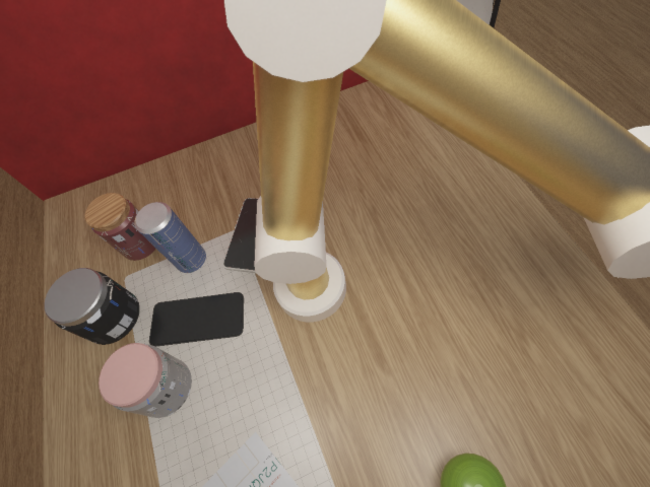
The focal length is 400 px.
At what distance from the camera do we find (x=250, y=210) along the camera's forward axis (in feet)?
2.260

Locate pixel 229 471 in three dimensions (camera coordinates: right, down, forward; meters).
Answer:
(-0.121, 0.287, 0.500)

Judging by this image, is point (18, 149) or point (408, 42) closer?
point (408, 42)

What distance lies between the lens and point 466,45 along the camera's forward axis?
22.0 centimetres

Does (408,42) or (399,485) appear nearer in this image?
(408,42)

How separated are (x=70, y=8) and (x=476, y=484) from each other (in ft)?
2.585

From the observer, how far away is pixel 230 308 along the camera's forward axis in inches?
23.68

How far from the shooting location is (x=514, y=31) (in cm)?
200.9

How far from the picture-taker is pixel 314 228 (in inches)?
16.64

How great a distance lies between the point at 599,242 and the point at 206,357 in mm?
499

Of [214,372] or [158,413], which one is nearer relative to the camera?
[158,413]

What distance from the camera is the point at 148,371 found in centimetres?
47.6

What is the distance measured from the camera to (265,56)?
0.721 ft

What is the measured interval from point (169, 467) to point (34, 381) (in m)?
1.243

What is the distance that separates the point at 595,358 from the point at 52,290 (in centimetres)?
73.3

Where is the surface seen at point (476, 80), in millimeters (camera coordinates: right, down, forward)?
(87, -93, 227)

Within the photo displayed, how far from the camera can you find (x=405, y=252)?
0.621 m
